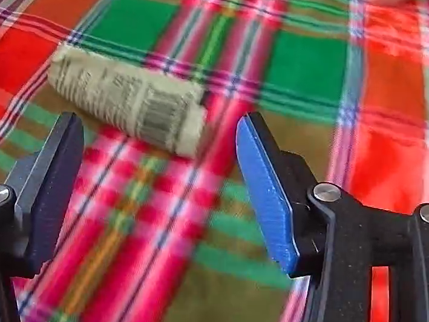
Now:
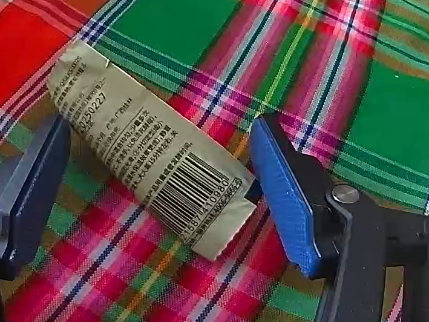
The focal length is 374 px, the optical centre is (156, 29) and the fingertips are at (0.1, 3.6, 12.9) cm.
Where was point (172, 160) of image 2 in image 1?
[144, 98]
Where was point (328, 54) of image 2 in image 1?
[248, 31]
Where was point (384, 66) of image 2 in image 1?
[291, 34]
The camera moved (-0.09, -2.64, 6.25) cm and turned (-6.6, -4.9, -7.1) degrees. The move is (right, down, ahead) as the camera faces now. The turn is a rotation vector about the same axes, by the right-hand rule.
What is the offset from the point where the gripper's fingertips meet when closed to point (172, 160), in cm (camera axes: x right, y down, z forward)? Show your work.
Same point in image 1: (144, 98)
Lens distortion: small
Corrected for the turn = (144, 98) rotated by (6.6, 4.9, 7.1) degrees = (170, 54)
Parallax in y = 54 − 160 = -106 px
Pixels from centre = 54 − 29 = 25 px
Depth = (focal length × move down − pixels from centre × move ahead) / parallax = (374 × (-2.64) − 25 × 6.25) / (-106) = (-987.36 − 156.25) / (-106) = -1143.61 / (-106) = 10.8 cm
Right of the camera = (x − centre x) × depth / focal length = (172 − 156) × 10.8 / 374 = 0.5 cm
Down from the camera = (y − centre y) × depth / focal length = (160 − 29) × 10.8 / 374 = 3.8 cm
Offset = (right, down, depth) − fingertips = (0.5, 3.8, 10.8) − (0.1, 3.6, 12.9) = (0.4, 0.2, -2.1) cm
Between the fingers? yes
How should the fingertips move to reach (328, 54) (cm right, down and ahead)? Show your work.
Same point in image 1: (248, 31)
Lens distortion: large, but it mostly cancels out here
Corrected for the turn = (248, 31) rotated by (6.6, 4.9, 7.1) degrees = (285, 1)
Parallax in y = 1 − 54 = -53 px
Pixels from centre = 1 − 29 = -28 px
Depth = (focal length × move down − pixels from centre × move ahead) / parallax = (374 × (-2.64) − (-28) × 6.25) / (-53) = (-987.36 − (-175)) / (-53) = -812.36 / (-53) = 15.3 cm
Right of the camera ≈ 7.6 cm
Down from the camera ≈ 1.1 cm
Offset = (right, down, depth) − fingertips = (7.6, 1.1, 15.3) − (0.1, 3.6, 12.9) = (7.5, -2.5, 2.4) cm
Between the fingers? no
